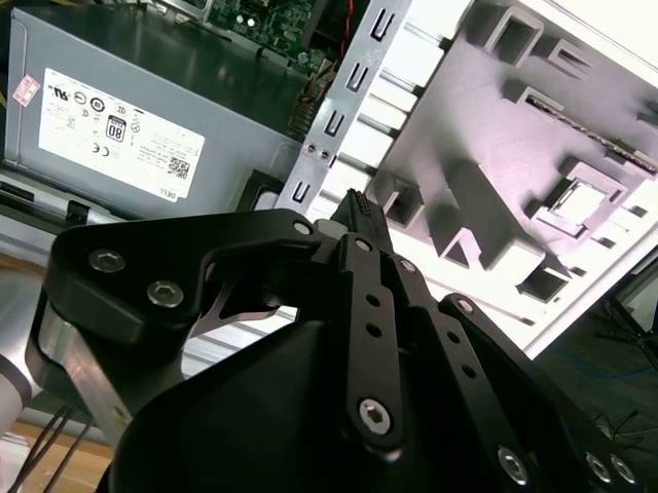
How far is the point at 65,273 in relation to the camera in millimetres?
73

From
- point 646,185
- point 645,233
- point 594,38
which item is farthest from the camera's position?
point 645,233

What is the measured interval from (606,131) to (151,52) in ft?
1.161

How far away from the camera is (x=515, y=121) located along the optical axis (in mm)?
342

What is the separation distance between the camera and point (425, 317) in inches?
4.05

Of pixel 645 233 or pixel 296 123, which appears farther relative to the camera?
pixel 645 233

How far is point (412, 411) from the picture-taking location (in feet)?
0.263

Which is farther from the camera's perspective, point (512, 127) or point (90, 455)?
point (90, 455)

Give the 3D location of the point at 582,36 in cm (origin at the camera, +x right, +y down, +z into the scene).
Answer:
(19.3, -15.7, 30.5)

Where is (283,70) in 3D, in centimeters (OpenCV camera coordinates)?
(-3.5, -13.5, 31.7)

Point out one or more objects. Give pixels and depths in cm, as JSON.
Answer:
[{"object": "cpu", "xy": [581, 200], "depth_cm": 36.4}]

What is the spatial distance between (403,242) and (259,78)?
0.223 meters

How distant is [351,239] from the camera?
12.2 cm

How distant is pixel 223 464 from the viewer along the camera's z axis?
55 millimetres

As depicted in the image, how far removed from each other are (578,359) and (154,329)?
6.563 ft

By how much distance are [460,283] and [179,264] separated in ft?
1.308

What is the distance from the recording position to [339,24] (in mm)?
172

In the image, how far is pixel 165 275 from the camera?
0.082 m
